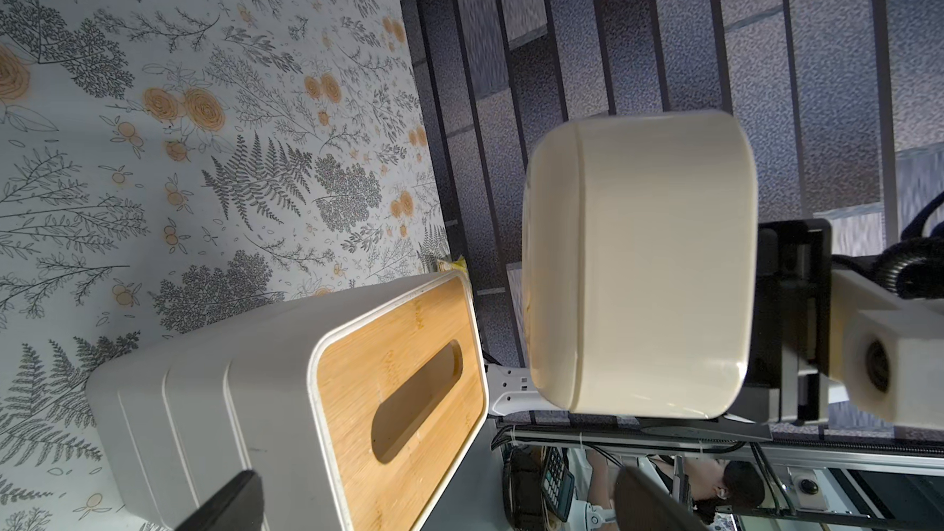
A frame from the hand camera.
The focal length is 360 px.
[request] Is the light wood lid at pixel (401,349) leftward or rightward of the gripper?
1. right 2. left
[reply] 2
[request] Please report the distance between the lens and the light wood lid at pixel (401,349).
1. 6.2 cm 2. 11.5 cm 3. 39.8 cm 4. 21.4 cm
[reply] 4
